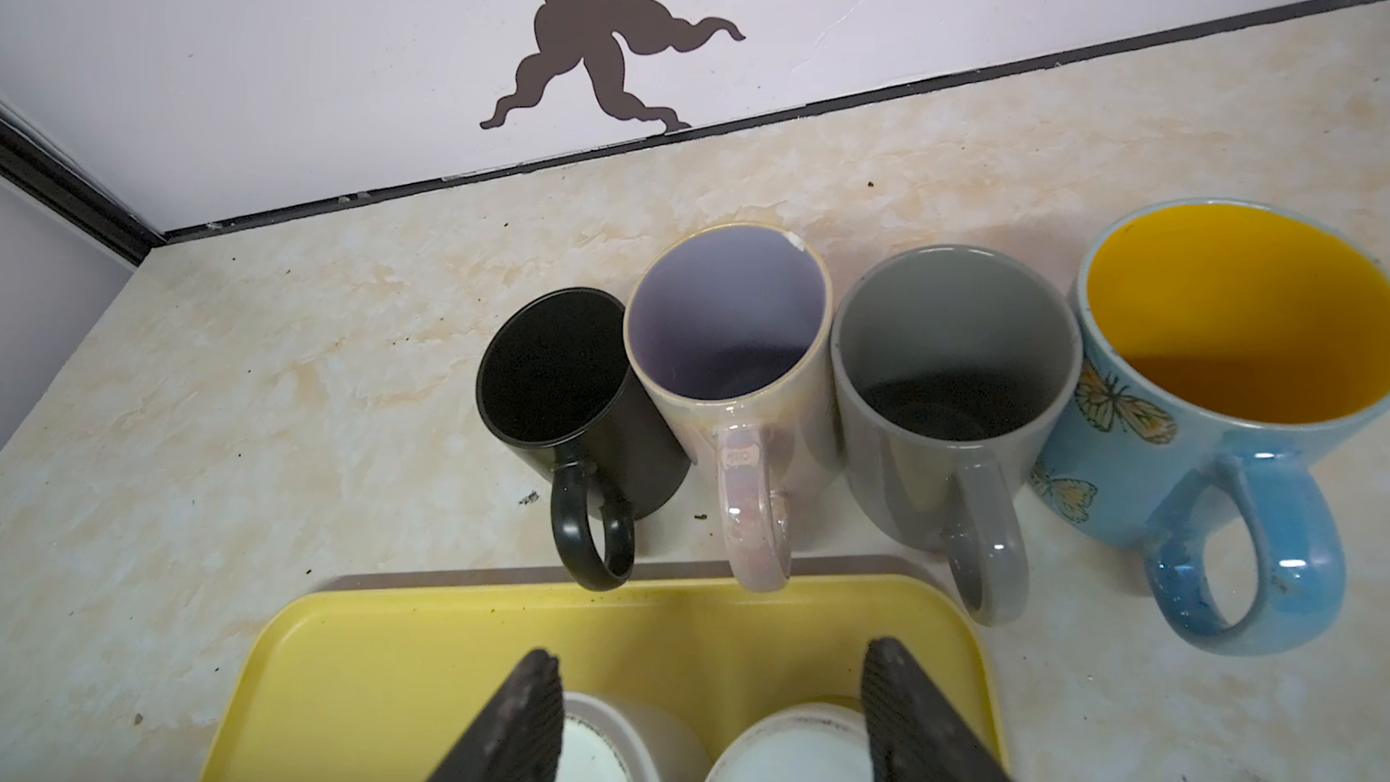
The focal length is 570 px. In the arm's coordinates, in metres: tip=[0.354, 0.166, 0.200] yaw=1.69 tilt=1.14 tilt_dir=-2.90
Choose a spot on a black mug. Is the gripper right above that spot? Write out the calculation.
Black mug: pixel (561, 397)
Spot straight below the gripper: (783, 728)
Gap right in the image ≈ -0.119 m
Gap up in the image ≈ 0.154 m
Image right, in the arm's axes = (cos(yaw), sin(yaw)) = (cos(1.69), sin(1.69)) = (-0.119, 0.993)
Image up, in the arm's axes = (-sin(yaw), cos(yaw)) = (-0.993, -0.119)
Move = gap right · image right + gap up · image up = -0.119 · (-0.119, 0.993) + 0.154 · (-0.993, -0.119) = (-0.139, -0.136) m
New position = tip + move = (0.354, 0.166) + (-0.139, -0.136) = (0.215, 0.030) m
Length of the move = √((-0.139)² + (-0.136)²) = 0.194 m
Lined up (within 0.02 m)? 0.194 ≥ 0.02, so no
